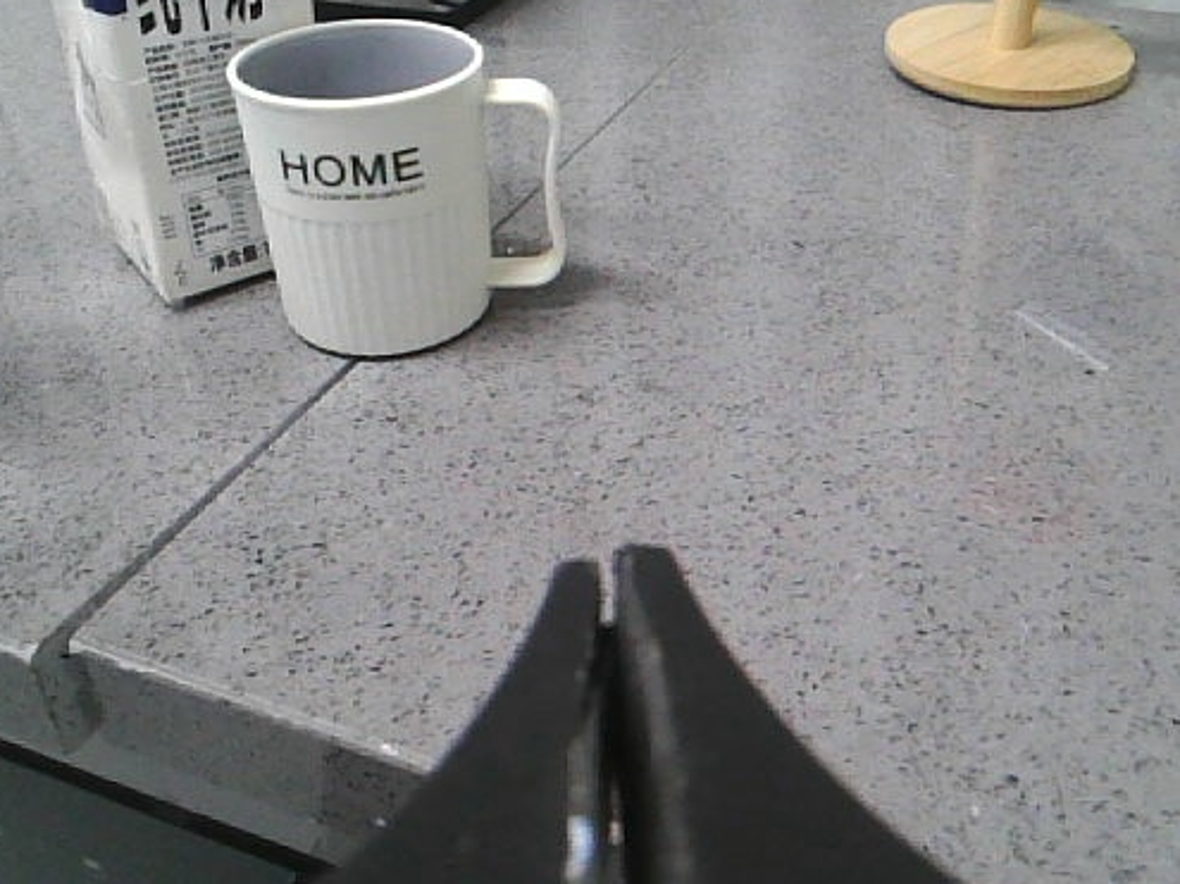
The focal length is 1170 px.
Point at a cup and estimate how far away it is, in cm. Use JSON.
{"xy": [365, 187], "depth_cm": 37.1}
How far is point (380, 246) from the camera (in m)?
0.384
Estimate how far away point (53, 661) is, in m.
0.302
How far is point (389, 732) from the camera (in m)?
0.277
